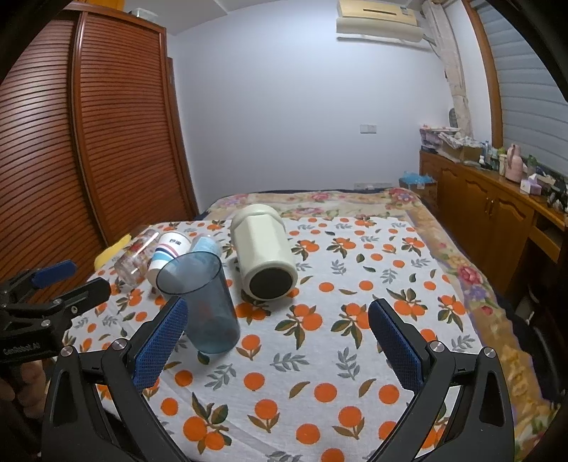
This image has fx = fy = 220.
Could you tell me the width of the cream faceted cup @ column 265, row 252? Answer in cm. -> about 7 cm
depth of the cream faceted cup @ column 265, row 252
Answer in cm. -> about 26 cm
